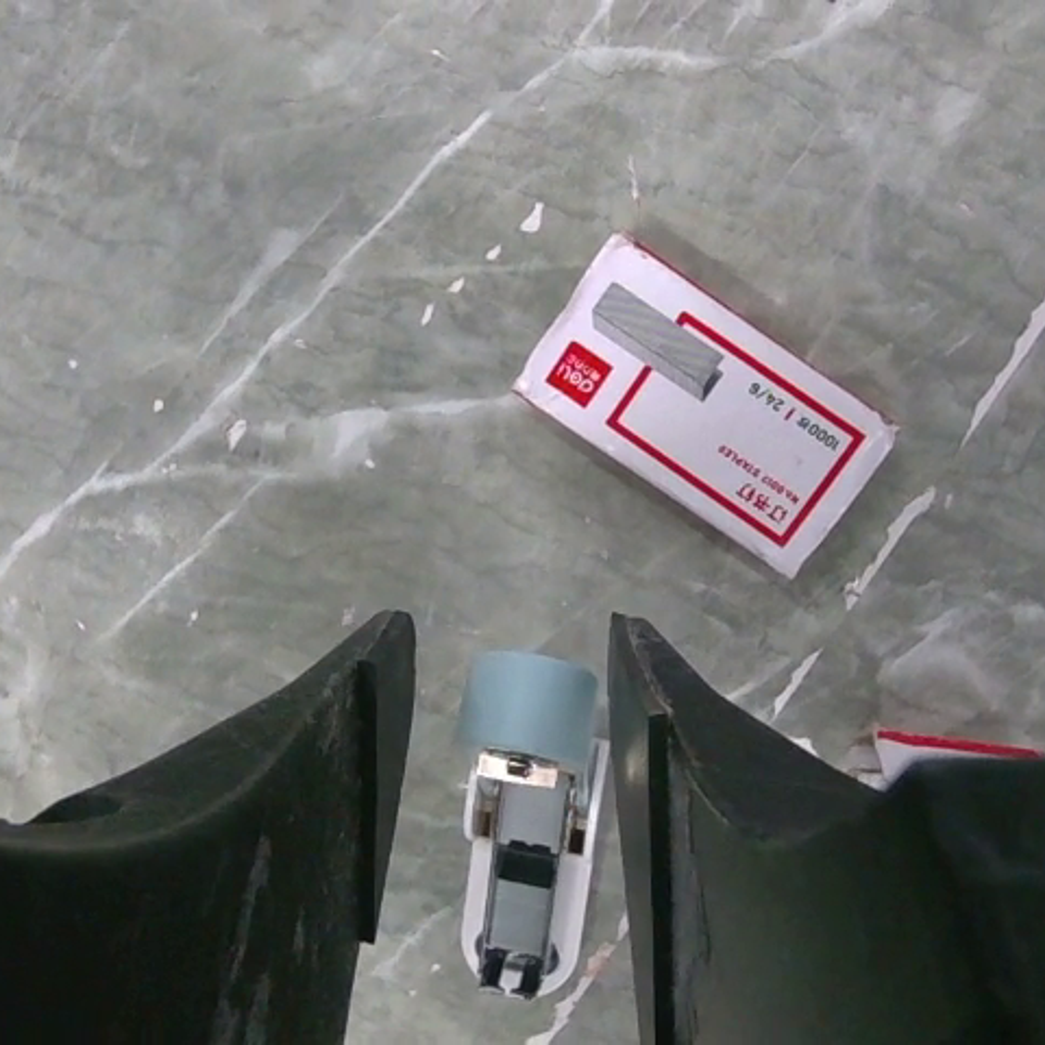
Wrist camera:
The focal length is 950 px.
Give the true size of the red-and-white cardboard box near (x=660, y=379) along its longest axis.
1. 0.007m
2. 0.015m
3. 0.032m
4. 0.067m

4

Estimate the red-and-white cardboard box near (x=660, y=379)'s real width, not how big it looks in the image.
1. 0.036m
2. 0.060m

1

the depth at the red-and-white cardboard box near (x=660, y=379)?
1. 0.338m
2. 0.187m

2

